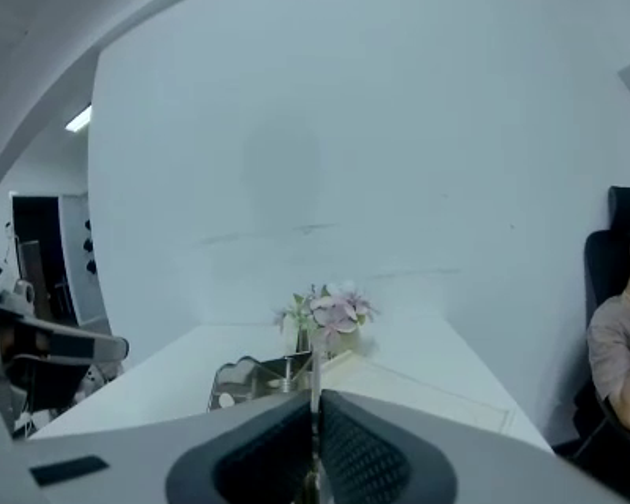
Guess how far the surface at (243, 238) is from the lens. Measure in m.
The depth is 0.711 metres.
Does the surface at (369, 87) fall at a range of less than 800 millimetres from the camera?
Yes
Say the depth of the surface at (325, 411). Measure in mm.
I'd estimate 90 millimetres.
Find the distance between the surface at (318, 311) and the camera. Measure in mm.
It's about 386 millimetres away.
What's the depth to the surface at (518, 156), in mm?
Estimated at 541 millimetres.
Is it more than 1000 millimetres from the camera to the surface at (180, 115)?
No
